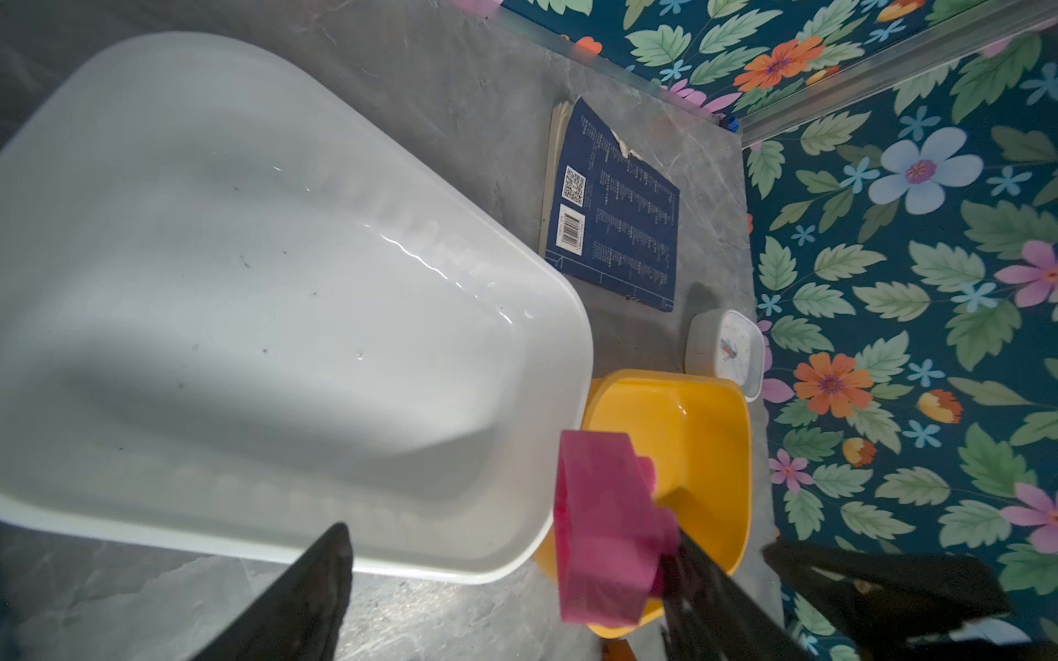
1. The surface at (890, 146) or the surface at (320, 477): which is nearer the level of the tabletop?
surface at (320, 477)
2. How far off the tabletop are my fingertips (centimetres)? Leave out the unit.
14.9
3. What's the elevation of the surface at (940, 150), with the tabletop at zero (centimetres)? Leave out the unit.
18.0
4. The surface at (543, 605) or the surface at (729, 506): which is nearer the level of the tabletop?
surface at (543, 605)
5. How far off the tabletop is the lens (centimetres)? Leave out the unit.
22.9
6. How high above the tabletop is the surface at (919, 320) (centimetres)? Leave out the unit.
15.3
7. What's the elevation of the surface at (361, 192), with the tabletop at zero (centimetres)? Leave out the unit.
1.6
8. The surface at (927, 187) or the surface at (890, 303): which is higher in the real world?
surface at (927, 187)
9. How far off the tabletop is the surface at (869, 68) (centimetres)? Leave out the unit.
13.3
